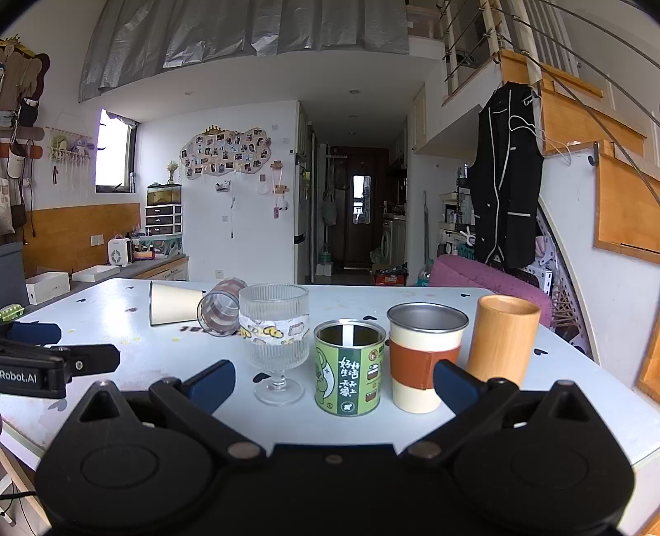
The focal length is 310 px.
Is it the surface at (x=281, y=67) or the surface at (x=279, y=271) that's closer to the camera?
Answer:
the surface at (x=281, y=67)
Is the surface at (x=257, y=236) nearer the camera than the surface at (x=385, y=246) is?
Answer:
yes
Check whether the distance from the camera to the surface at (x=342, y=207) is below 1000 centimeters.
Answer:
yes
Which of the surface at (x=265, y=353) and the surface at (x=173, y=69) is at the greater distance from the camera?
Answer:
the surface at (x=173, y=69)
